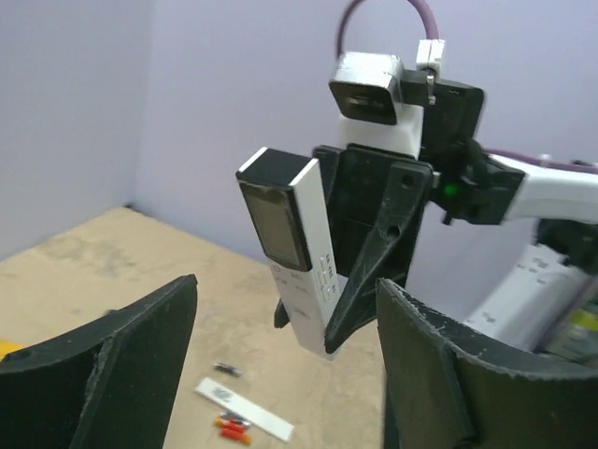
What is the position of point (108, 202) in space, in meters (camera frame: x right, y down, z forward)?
(-0.466, -0.059, 0.859)

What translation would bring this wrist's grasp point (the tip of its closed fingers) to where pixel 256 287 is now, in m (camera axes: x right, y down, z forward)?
(-0.096, 0.105, 0.637)

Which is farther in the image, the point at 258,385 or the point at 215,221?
the point at 215,221

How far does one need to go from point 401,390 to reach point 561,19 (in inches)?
29.51

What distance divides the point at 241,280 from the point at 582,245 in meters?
0.60

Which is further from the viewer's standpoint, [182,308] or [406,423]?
[182,308]

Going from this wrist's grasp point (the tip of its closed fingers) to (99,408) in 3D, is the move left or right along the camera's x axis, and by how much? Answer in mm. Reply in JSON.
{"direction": "left", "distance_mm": 36}

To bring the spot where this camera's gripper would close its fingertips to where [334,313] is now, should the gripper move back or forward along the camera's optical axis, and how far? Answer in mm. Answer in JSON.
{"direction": "forward", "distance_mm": 66}

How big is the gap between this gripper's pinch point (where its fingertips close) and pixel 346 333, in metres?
0.09

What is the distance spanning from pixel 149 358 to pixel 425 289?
32.77 inches

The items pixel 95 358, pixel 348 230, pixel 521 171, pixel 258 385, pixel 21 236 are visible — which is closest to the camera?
pixel 95 358

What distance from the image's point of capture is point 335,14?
26.70 inches

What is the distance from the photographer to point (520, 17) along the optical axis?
61.5 cm

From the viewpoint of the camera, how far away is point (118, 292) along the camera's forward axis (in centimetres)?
64.8

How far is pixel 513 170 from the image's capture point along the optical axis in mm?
329

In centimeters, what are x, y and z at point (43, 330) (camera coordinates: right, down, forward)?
(-38.9, 15.4, 53.5)

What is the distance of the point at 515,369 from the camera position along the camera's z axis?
6.5cm

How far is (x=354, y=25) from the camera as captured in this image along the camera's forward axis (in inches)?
26.71

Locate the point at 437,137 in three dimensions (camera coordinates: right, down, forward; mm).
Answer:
(108, -72, 294)

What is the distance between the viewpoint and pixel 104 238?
0.77 metres

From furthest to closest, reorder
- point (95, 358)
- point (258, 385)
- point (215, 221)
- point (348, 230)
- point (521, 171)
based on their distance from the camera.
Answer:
point (215, 221), point (258, 385), point (521, 171), point (348, 230), point (95, 358)

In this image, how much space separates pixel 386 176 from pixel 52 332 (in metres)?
0.56

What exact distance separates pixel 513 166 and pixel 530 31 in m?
0.43

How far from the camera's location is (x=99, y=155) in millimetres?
769

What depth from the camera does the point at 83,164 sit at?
734 mm

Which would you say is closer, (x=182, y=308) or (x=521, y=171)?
(x=182, y=308)

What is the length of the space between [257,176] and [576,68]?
0.73 m
